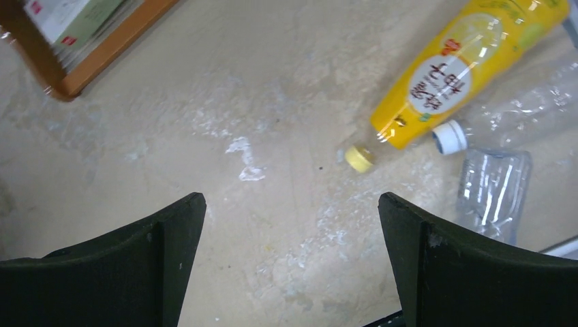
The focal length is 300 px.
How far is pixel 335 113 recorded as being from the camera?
337 mm

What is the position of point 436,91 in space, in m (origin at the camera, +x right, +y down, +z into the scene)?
(0.125, -0.067, 0.257)

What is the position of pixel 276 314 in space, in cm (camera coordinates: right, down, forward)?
(-2.5, 20.1, 40.1)

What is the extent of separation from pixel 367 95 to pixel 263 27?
14.1cm

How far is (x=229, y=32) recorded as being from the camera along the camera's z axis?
343mm

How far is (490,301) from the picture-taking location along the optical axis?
66 millimetres

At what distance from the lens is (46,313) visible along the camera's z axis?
0.058 meters

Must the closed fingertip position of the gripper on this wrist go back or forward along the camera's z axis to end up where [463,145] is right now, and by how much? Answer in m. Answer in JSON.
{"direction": "forward", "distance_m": 0.126}

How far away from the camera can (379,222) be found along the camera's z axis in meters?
0.350

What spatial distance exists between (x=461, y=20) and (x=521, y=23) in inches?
1.67

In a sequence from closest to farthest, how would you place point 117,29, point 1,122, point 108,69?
point 117,29, point 108,69, point 1,122

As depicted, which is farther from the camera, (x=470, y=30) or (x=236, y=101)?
(x=236, y=101)

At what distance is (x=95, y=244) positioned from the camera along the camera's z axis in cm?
8.5

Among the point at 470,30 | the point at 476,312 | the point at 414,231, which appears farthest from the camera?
the point at 470,30

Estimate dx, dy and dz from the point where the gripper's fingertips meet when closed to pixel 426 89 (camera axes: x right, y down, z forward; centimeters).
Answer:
(11.8, -8.5, 11.0)

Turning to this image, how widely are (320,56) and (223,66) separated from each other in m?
0.117

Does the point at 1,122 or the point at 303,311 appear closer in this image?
the point at 303,311

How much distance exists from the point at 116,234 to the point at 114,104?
1.195ft

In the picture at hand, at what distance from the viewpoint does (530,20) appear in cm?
22.8

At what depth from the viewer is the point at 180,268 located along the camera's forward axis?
119 millimetres

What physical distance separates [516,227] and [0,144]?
69.1 cm

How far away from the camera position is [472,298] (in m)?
0.073

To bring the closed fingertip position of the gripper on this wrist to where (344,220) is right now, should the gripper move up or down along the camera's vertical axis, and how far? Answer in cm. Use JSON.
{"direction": "down", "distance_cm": 4.8}

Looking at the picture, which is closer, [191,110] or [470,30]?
[470,30]

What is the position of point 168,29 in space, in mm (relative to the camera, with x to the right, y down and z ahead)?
(-153, -168, 356)

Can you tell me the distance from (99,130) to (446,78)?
42.8 cm

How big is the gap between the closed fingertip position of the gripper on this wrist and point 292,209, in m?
0.222
